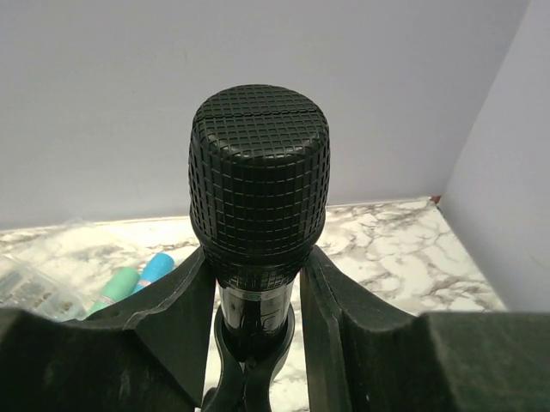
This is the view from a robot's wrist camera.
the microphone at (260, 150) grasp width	4.3 cm
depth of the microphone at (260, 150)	8.2 cm
